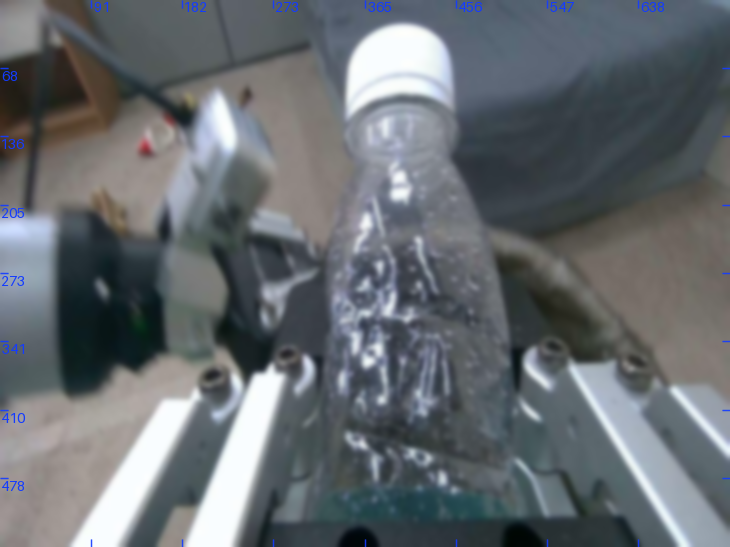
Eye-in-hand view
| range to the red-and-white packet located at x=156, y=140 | 131.4 cm |
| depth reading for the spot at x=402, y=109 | 14.9 cm |
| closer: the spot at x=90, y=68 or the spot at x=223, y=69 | the spot at x=90, y=68 |
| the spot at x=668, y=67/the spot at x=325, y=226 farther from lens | the spot at x=325, y=226 |
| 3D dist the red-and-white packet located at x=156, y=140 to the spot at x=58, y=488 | 100.4 cm |
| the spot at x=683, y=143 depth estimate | 68.1 cm |
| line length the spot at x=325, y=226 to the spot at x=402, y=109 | 76.2 cm |
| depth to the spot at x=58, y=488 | 56.4 cm |
